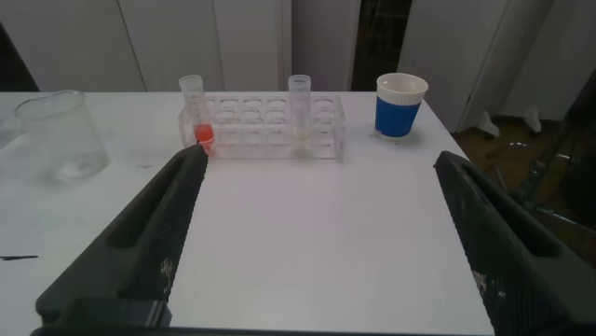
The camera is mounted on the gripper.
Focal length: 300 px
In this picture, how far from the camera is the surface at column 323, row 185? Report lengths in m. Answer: I'd estimate 0.426 m.
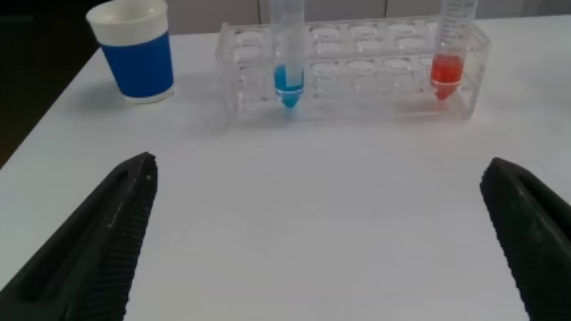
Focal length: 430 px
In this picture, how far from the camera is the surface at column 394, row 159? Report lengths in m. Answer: I'd estimate 0.367 m.
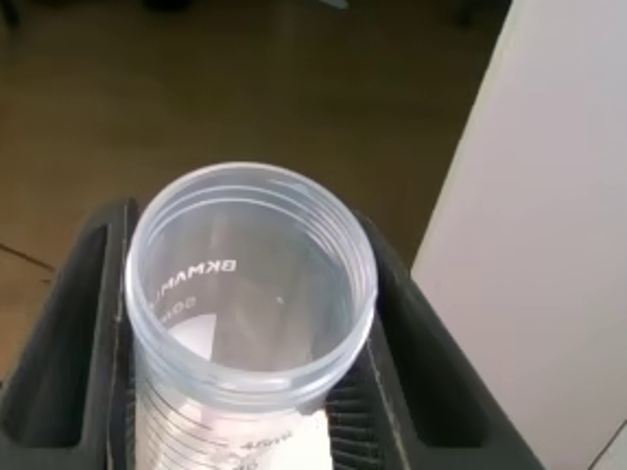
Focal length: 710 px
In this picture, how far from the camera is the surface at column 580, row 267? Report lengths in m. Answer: I'd estimate 1.075 m.
